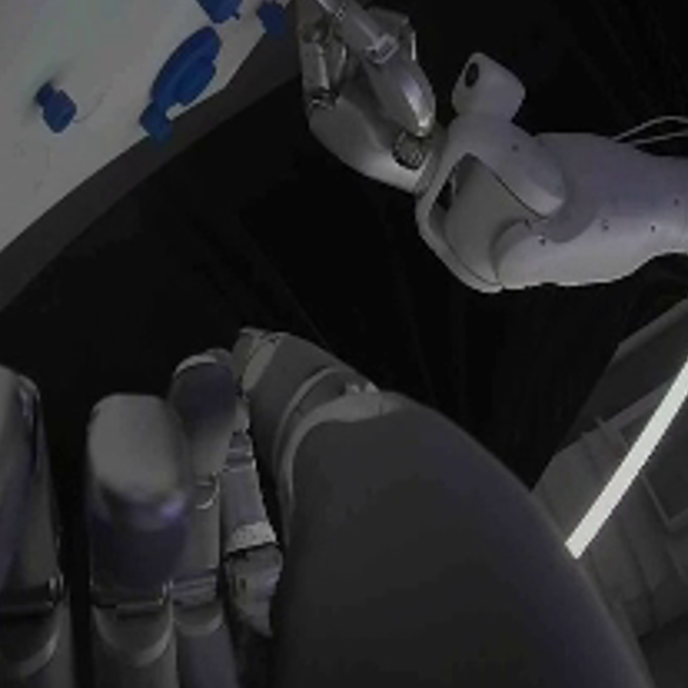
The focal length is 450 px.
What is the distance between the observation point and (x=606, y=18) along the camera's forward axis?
0.937m

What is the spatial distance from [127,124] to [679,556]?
2.493 meters

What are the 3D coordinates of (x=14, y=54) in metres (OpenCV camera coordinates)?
(-0.106, -0.084, 0.118)

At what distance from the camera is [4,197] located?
0.202 m

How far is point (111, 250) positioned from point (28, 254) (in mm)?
141

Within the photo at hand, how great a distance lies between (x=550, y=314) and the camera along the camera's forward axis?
1145 millimetres

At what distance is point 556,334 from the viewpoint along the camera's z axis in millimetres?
1185

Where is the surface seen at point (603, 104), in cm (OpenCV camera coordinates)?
(63.7, -50.7, 99.4)

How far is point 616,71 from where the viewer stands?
0.980m

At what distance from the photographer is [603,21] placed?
936 millimetres

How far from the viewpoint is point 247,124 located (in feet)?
1.937

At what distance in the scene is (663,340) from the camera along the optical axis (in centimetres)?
241.3

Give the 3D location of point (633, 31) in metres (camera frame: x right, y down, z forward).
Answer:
(0.733, -0.686, 0.964)

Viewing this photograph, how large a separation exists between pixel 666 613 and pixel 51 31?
2.624m

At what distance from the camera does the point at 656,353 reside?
94.61 inches
